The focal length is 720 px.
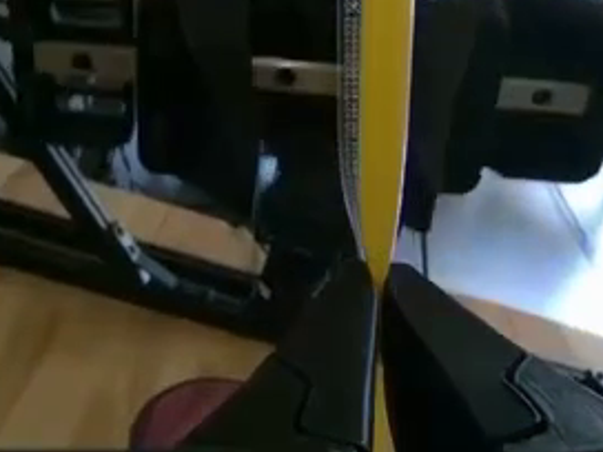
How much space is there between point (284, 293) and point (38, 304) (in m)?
0.206

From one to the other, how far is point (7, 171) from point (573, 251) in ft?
9.290

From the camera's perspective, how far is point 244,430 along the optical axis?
0.062 m

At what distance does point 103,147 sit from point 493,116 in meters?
0.122

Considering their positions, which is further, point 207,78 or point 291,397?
point 207,78

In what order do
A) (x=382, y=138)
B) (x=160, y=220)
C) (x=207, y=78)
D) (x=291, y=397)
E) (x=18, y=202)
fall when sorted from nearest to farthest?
1. (x=291, y=397)
2. (x=382, y=138)
3. (x=207, y=78)
4. (x=18, y=202)
5. (x=160, y=220)

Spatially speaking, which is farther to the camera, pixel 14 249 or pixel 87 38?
pixel 14 249

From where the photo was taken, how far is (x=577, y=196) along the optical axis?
12.413ft

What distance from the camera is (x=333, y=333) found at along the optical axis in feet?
0.265

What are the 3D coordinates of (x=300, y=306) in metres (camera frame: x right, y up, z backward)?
(0.000, -0.071, -0.647)

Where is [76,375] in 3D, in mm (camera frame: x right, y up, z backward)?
(-168, -111, -551)

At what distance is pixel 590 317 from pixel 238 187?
2763 millimetres

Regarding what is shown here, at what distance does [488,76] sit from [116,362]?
450 mm

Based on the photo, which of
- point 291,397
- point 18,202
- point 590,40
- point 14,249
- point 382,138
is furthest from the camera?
point 18,202

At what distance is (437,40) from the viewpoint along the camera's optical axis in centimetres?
18.8

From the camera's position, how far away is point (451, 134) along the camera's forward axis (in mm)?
207

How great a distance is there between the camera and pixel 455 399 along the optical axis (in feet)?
0.229

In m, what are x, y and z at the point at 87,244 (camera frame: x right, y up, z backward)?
(-0.194, -0.016, -0.664)

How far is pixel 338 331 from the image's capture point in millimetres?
81

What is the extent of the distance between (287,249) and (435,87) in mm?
458

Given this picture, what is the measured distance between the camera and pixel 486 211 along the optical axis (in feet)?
10.602

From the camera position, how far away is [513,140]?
0.741 ft
